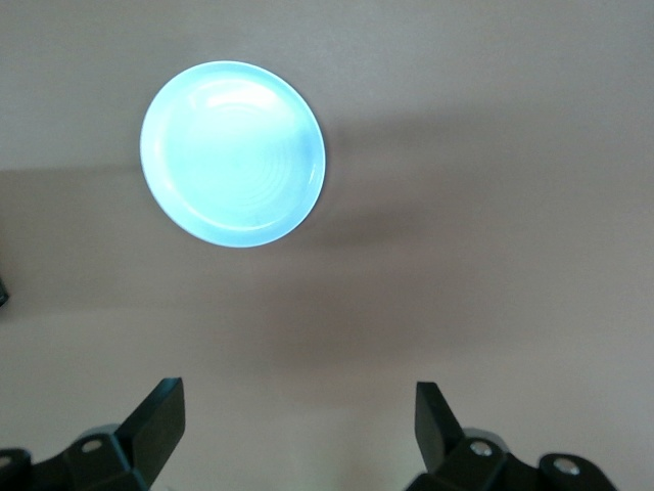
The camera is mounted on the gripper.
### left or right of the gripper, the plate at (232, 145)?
I'm going with left.

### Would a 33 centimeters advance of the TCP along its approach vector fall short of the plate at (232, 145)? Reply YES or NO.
NO

